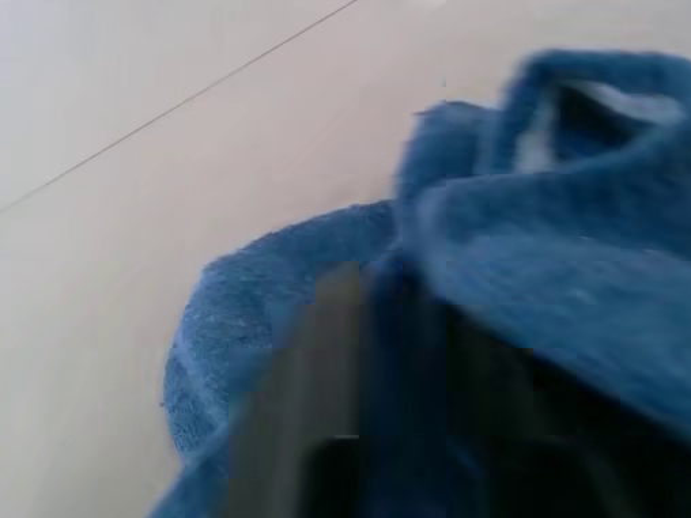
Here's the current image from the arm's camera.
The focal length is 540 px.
The spot at 17,139: more than 0.1 meters from the lens or not? Yes or no?
Yes

What's farther from the viewpoint: the spot at 323,14 or the spot at 332,239?
Looks like the spot at 323,14.

Compute the norm of the vector from the spot at 210,59 to the spot at 264,10. I need it in m. Roughly is fine.
Roughly 0.03 meters.

Find the distance between the spot at 82,396 and the camera. I need it in m. Roughly is fine.
Around 0.13 meters.

For the spot at 170,377 and the spot at 264,10, whose distance to the camera is larger?
The spot at 264,10 is farther.

Measure how far the spot at 323,14 and the spot at 17,139 are from each other. I need it in m. Roughly is fine.
Around 0.14 meters.

how far the spot at 332,239 from the spot at 170,377
I need it in m. Roughly is fine.
roughly 0.05 meters

Where along the depth axis is the spot at 210,59, counting from the camera, in m? Roughly is fine.
0.21 meters or so.

